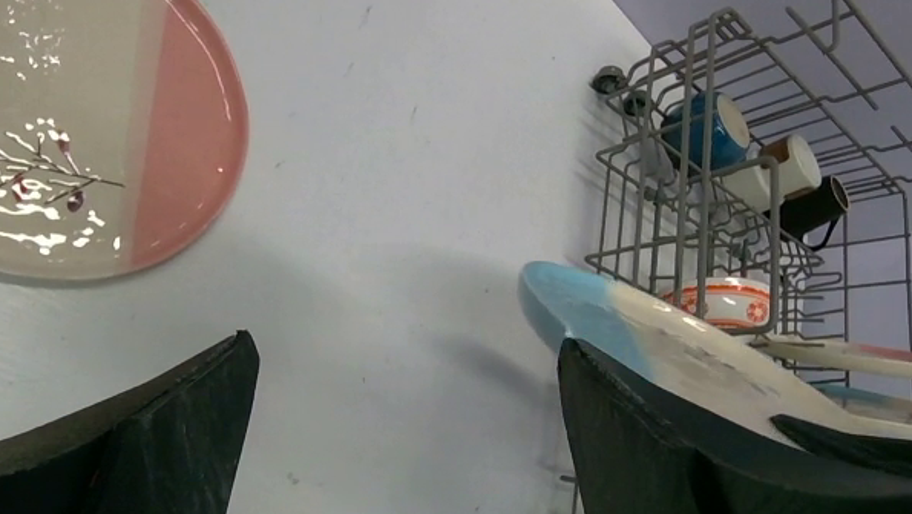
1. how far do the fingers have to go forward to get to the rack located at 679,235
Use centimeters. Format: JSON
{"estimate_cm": 26.0}
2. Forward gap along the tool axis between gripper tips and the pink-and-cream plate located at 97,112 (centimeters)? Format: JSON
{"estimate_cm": 20.8}
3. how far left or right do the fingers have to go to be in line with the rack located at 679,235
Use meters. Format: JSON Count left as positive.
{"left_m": -0.208}
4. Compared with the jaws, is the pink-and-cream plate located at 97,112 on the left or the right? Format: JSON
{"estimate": "left"}
